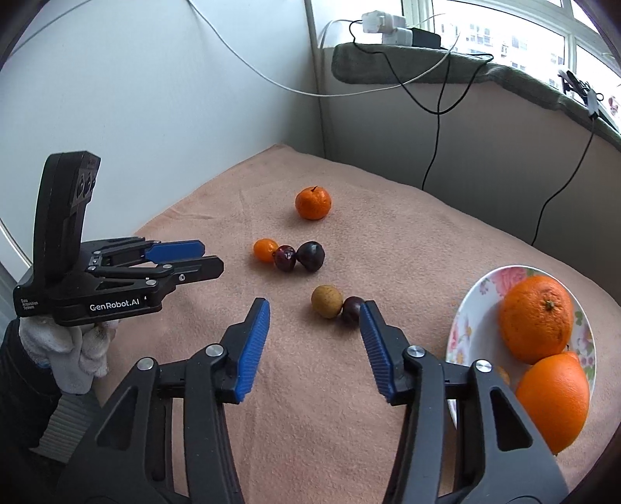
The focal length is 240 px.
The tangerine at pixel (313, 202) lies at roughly 26 cm from the camera.
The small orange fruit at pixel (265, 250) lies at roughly 23 cm from the camera.
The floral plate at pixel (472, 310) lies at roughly 15 cm from the camera.
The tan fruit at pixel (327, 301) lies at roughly 18 cm from the camera.
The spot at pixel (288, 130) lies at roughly 45 cm from the camera.
